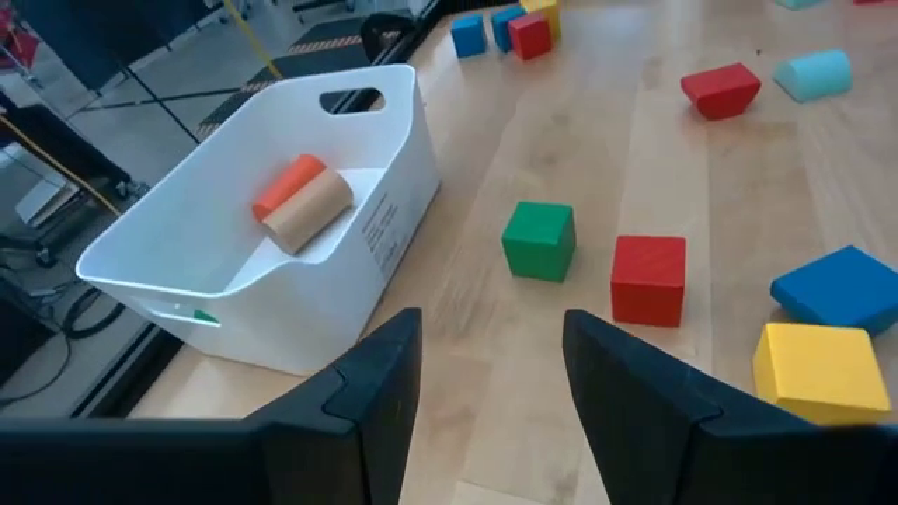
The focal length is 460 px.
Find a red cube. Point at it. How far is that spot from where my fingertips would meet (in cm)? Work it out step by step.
Where the fingertips would meet: pixel (494, 336), depth ≈ 11.0 cm
Red cube: pixel (650, 257), depth ≈ 20.1 cm
Forward = object depth - fingertip depth = 20.1 - 11.0 = 9.1 cm
Right of the fingertips ≈ 7.7 cm
Down from the fingertips ≈ -1.9 cm
Straight-line distance = √(forward² + right² + down²) = √(9.1² + 7.7² + (-1.9)²) = 12.1 cm
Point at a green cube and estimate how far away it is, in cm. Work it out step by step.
Location: (540, 236)
Edges: (533, 276), (544, 204)
Size in the image = √((544 - 533)² + (276 - 204)²) = 73 px
Physical size ≈ 3.9 cm
Depth = focal length × physical size / size in the image = 460 × 3.9 / 73 = 24.6 cm
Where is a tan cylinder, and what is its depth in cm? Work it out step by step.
Location: (316, 204)
Edges: (274, 240), (345, 180)
Size in the image = √((345 - 274)² + (240 - 180)²) = 93 px
Physical size ≈ 6.6 cm
Depth = focal length × physical size / size in the image = 460 × 6.6 / 93 = 32.6 cm
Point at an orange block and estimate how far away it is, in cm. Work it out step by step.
Location: (306, 166)
Edges: (253, 210), (316, 159)
Size in the image = √((316 - 253)² + (210 - 159)²) = 81 px
Physical size ≈ 6.0 cm
Depth = focal length × physical size / size in the image = 460 × 6.0 / 81 = 34.1 cm
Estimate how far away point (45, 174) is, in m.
2.527
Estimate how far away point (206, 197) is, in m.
0.302
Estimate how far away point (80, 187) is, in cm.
234.9
